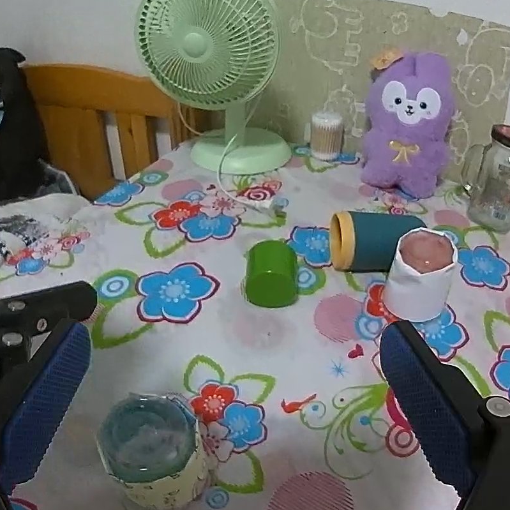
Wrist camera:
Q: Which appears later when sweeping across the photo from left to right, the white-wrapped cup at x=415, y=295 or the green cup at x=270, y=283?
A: the white-wrapped cup
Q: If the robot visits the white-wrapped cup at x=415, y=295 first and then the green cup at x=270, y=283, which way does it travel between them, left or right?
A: left
